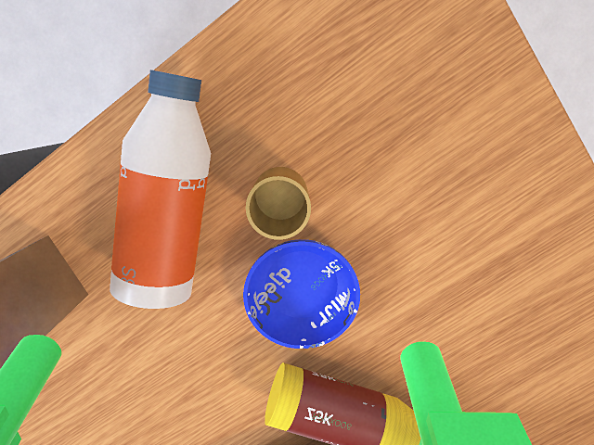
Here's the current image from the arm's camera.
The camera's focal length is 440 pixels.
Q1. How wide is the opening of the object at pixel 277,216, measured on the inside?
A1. Approximately 1.4 in.

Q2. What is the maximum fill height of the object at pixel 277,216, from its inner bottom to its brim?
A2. Approximately 1.4 in.

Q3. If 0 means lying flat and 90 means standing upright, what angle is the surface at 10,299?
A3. Approximately 90°.

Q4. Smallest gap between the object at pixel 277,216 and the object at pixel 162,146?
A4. Approximately 1.1 in.

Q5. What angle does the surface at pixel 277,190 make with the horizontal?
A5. Approximately 0°.

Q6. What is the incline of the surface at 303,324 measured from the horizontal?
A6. Approximately 41°.

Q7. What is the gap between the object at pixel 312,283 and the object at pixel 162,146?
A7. Approximately 1.4 in.

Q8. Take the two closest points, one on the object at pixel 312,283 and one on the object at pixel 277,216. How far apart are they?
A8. Approximately 0.4 in.

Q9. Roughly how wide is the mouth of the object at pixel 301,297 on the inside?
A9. Approximately 3.0 in.

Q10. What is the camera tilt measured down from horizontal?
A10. Approximately 74°.

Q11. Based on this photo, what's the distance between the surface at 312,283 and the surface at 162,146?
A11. Approximately 5.7 in.

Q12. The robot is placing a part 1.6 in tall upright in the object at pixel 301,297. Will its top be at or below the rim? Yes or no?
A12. No.

